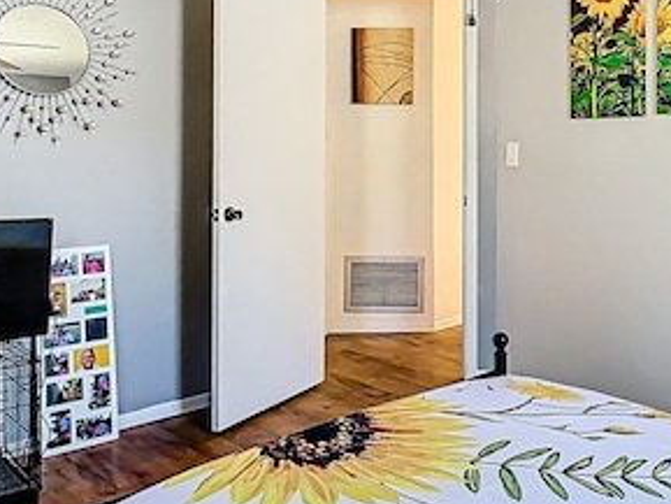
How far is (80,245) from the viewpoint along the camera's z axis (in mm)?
3692

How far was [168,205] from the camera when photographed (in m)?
3.95

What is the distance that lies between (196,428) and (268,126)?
1382 mm

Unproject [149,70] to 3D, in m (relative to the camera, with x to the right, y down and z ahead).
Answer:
(-0.82, -0.82, 3.81)

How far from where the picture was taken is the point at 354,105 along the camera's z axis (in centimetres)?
558

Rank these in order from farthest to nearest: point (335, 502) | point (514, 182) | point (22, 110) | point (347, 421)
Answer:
point (514, 182) > point (22, 110) > point (347, 421) > point (335, 502)

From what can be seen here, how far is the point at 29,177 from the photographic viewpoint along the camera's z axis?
352cm

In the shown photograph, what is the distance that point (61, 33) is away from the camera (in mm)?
3516

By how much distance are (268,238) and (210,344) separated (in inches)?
24.4

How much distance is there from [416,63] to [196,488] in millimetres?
4342

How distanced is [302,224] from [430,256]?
1.64m

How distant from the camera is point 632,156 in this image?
352 cm

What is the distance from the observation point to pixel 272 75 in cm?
386

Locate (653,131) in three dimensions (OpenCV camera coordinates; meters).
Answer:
(1.40, -0.53, 3.43)

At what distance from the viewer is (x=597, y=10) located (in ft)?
11.8

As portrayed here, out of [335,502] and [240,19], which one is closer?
[335,502]

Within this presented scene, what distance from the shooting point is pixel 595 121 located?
367cm

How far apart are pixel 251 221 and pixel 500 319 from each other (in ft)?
4.49

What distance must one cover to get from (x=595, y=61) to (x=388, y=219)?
7.39ft

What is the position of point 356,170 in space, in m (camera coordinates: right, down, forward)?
(0.15, -0.56, 5.62)

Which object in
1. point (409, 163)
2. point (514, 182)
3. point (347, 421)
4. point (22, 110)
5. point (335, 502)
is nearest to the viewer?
point (335, 502)

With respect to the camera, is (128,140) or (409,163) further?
(409,163)
